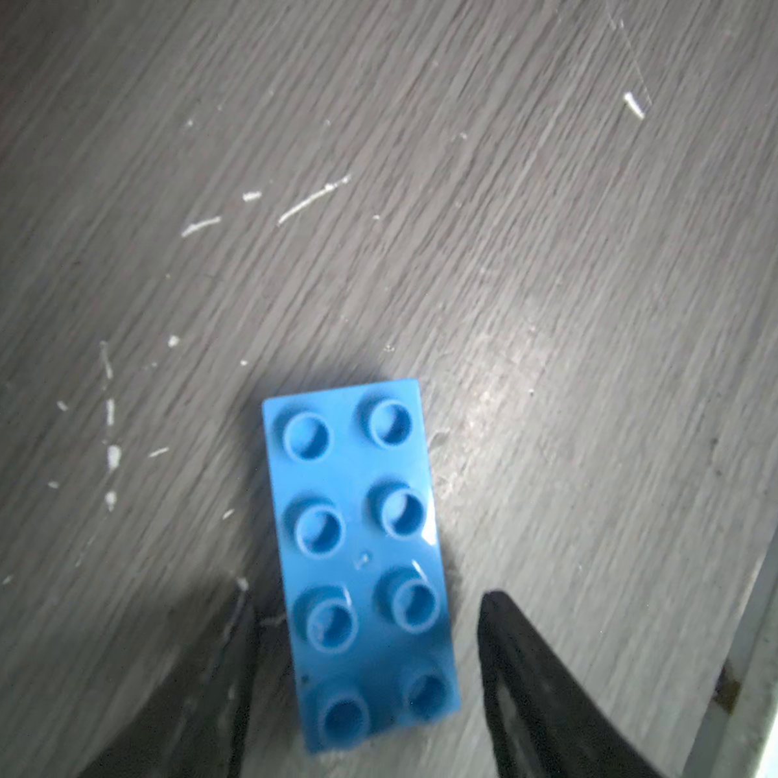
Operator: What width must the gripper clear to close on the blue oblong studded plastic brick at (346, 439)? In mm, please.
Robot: Approximately 31 millimeters
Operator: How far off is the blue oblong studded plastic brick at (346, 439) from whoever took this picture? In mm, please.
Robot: Approximately 84 millimeters
